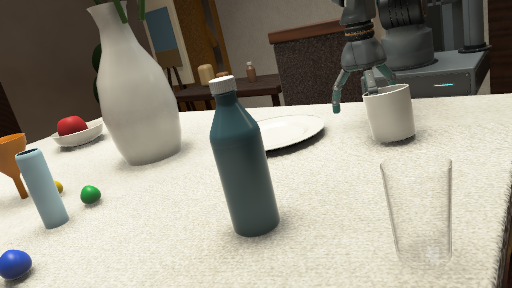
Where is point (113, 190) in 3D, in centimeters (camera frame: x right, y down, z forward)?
(-31.3, 10.2, 84.1)

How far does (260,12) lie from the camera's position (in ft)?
10.093

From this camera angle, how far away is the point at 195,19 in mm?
3408

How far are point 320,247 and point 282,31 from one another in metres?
1.465

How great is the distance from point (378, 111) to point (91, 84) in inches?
158.24

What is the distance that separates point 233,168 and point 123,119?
510mm

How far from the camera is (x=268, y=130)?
1.001 metres

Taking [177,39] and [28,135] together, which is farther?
[28,135]

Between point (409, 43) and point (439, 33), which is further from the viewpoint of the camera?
point (439, 33)

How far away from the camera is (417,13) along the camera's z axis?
3.453 ft

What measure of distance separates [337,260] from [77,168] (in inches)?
34.31

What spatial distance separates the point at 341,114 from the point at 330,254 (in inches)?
23.81

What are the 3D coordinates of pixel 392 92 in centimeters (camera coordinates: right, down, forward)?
(25.1, -9.5, 70.5)

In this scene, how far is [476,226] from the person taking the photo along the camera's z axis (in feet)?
1.476

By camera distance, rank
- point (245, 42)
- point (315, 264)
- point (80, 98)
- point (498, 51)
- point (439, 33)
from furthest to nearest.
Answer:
1. point (80, 98)
2. point (245, 42)
3. point (498, 51)
4. point (439, 33)
5. point (315, 264)

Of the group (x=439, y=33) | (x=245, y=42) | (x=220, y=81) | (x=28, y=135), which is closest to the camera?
(x=220, y=81)

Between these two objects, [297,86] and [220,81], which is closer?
[220,81]

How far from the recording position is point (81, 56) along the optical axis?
406.1 cm

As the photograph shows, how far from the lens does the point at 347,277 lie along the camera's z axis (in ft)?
1.365

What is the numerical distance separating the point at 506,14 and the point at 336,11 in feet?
3.506

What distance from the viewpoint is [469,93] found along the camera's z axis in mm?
989

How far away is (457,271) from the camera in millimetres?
389

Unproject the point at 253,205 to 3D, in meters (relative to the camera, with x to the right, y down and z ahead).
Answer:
(-0.003, 0.083, 0.514)
